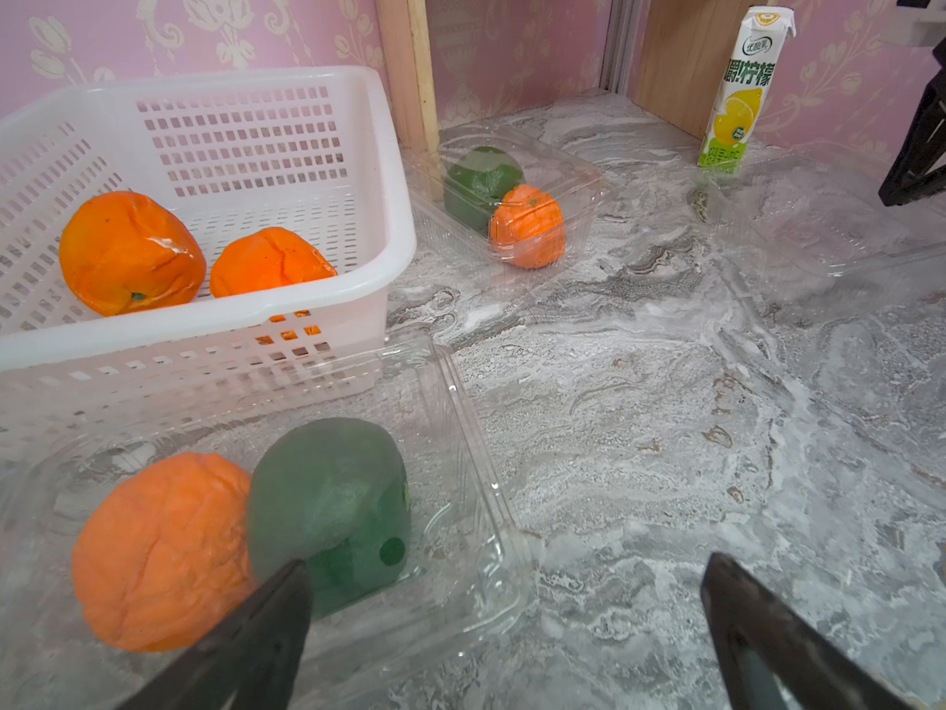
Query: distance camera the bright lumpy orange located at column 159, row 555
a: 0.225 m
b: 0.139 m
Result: b
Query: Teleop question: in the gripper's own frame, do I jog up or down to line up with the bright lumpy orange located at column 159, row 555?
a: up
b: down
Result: b
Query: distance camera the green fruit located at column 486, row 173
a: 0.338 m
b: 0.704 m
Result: a
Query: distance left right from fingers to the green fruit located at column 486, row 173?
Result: 0.018 m left
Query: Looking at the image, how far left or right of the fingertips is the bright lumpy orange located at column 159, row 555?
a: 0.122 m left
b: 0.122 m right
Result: a
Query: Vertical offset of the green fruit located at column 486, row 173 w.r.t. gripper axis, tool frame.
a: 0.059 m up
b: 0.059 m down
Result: a
